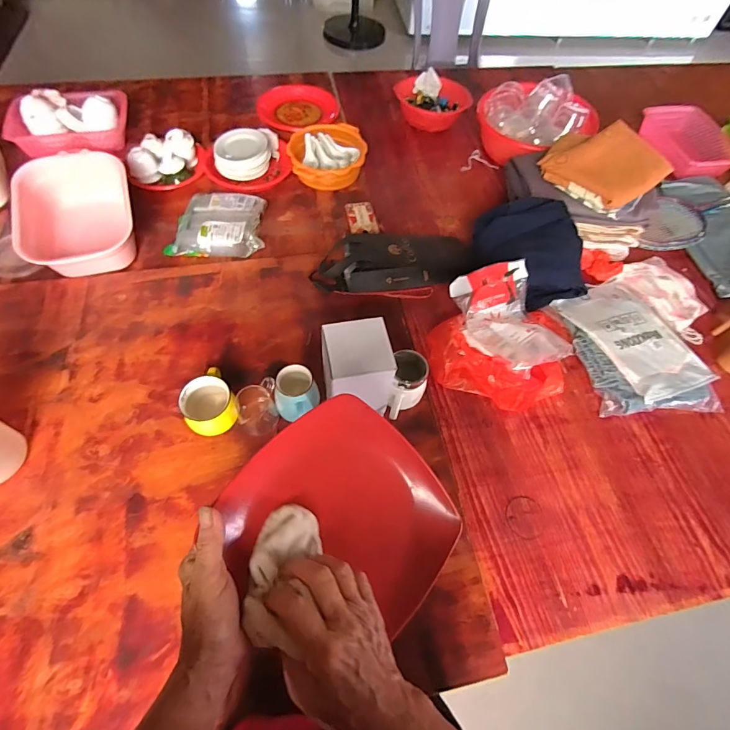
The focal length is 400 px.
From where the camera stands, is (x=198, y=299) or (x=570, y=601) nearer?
(x=570, y=601)

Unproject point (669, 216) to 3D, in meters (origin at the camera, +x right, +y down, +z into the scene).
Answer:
(0.854, -0.417, 1.129)

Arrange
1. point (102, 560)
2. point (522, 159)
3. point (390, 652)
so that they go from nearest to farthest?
point (390, 652), point (102, 560), point (522, 159)

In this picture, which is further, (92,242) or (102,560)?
(92,242)

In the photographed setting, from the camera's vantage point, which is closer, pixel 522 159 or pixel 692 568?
pixel 692 568

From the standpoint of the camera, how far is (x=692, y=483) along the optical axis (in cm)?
78.6

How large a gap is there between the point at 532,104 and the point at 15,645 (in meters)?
1.699

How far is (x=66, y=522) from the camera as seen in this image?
0.691 metres

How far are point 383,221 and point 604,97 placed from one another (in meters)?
1.043

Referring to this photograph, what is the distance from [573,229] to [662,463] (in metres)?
0.543

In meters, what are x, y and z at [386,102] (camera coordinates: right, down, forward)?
(0.075, -0.919, 1.411)

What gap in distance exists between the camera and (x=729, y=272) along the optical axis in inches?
41.25

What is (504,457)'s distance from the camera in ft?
2.557

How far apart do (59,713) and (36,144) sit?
1398 millimetres

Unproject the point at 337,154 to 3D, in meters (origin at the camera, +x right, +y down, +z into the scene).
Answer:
(-0.077, -0.601, 1.152)

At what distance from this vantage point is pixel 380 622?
0.339m

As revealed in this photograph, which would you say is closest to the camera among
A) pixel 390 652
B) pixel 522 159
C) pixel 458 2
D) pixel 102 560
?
pixel 390 652

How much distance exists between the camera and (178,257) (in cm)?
101.2

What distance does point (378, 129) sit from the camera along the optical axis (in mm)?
1312

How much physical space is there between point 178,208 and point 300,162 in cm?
36.2

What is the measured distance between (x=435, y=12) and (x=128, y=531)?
230.5 centimetres

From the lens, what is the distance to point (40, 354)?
85.2 cm

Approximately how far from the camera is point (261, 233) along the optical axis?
106.2 cm
